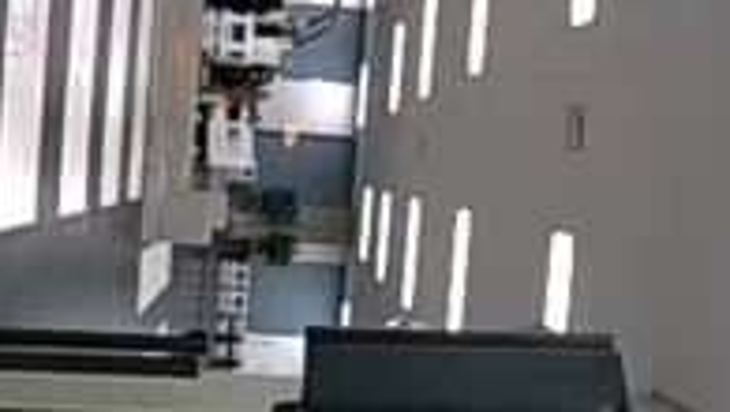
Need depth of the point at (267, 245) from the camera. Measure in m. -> Depth: 10.874 m.
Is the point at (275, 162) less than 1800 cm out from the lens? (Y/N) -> Y
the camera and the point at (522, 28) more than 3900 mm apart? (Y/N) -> Y
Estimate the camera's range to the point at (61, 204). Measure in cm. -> Roughly 385.7 cm from the viewpoint.
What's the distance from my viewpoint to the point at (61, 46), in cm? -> Close to 367.3 cm.
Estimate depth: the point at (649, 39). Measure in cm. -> Roughly 359.4 cm from the viewpoint.
